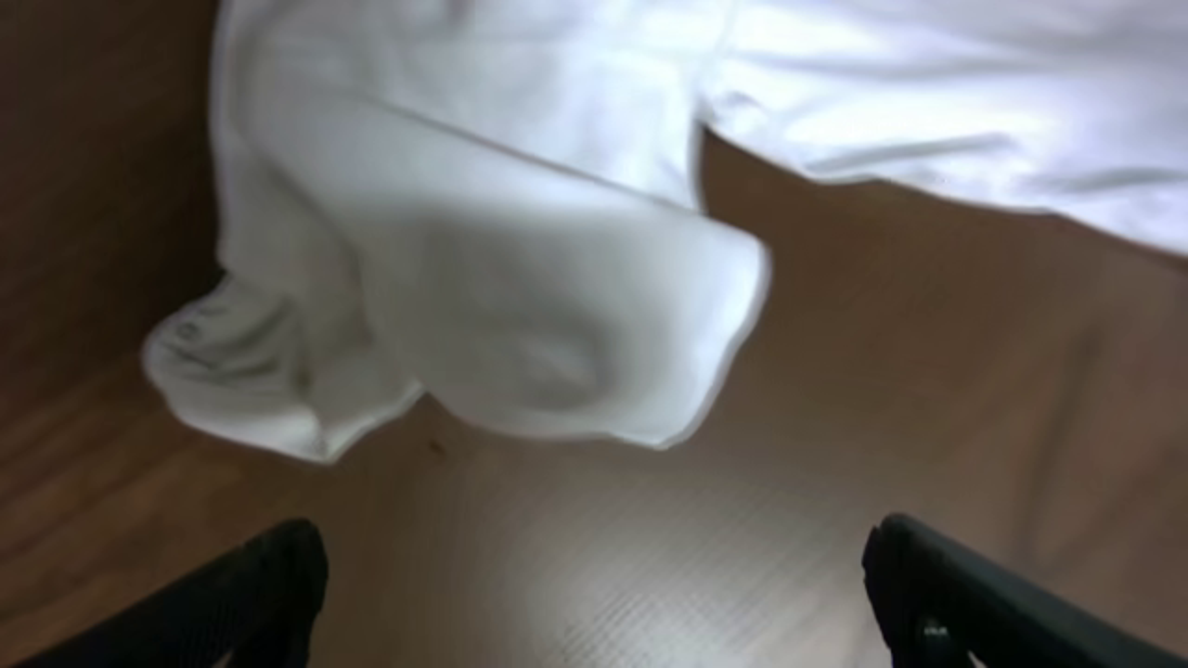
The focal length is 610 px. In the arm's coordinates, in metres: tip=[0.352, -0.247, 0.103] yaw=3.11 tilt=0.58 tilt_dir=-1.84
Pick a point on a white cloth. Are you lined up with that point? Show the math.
White cloth: pixel (361, 316)
Spot straight below the gripper: (547, 466)
Offset right in the image ≈ -0.062 m
Offset up in the image ≈ 0.049 m
Image right, in the arm's axes = (cos(yaw), sin(yaw)) = (cos(3.11), sin(3.11)) = (-1.000, 0.032)
Image up, in the arm's axes = (-sin(yaw), cos(yaw)) = (-0.032, -1.000)
Move = offset right × image right + offset up × image up = -0.062 × (-1.000, 0.032) + 0.049 × (-0.032, -1.000) = (0.060, -0.051) m
Goal = tip + move = (0.352, -0.247) + (0.060, -0.051) = (0.412, -0.298) m
Length of the move = √(0.060² + (-0.051)²) = 0.079 m
Lined up (within 0.02 m)? 0.079 ≥ 0.02, so no
